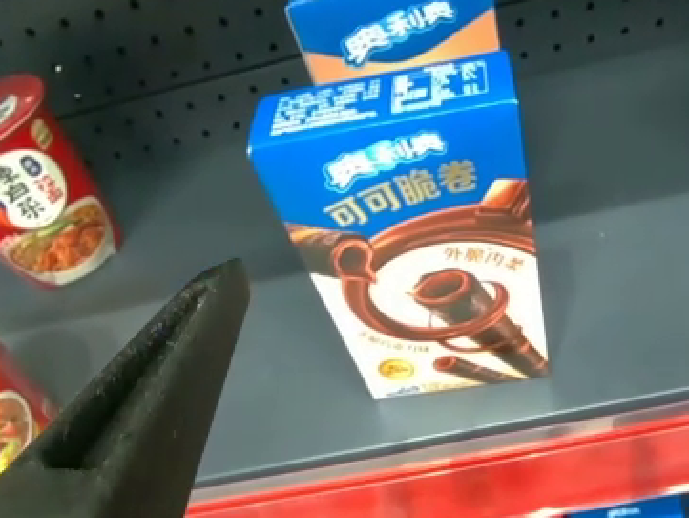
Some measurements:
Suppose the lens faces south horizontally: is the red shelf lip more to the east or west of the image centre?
west

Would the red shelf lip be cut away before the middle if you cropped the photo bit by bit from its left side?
no

